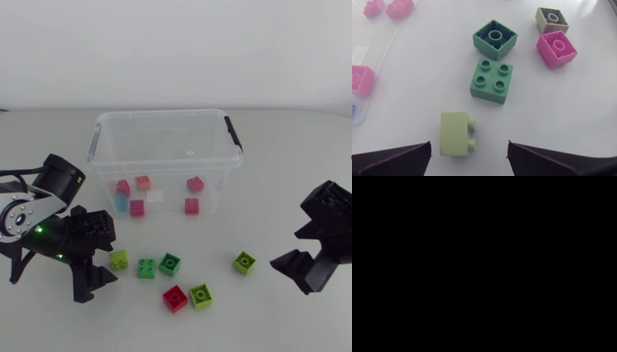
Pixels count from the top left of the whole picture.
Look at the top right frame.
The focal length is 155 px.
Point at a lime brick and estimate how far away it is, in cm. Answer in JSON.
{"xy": [456, 134], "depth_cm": 10.6}
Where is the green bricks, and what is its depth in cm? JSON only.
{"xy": [492, 81], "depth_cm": 12.6}
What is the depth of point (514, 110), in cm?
13.6
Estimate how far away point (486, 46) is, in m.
0.136
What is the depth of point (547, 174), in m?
0.061
